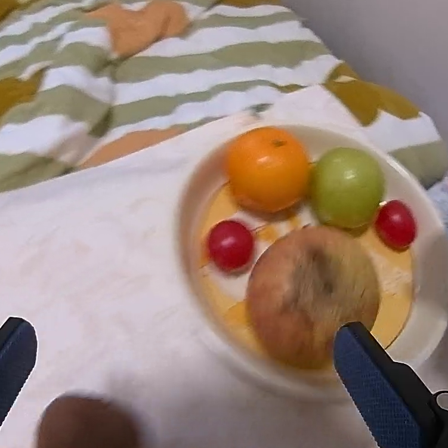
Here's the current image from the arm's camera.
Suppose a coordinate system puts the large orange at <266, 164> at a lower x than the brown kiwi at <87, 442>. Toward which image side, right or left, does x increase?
Left.
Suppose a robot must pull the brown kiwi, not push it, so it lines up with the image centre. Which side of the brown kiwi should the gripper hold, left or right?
Right.
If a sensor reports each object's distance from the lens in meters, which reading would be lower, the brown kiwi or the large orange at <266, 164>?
The brown kiwi.
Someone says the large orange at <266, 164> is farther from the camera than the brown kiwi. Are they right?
Yes.
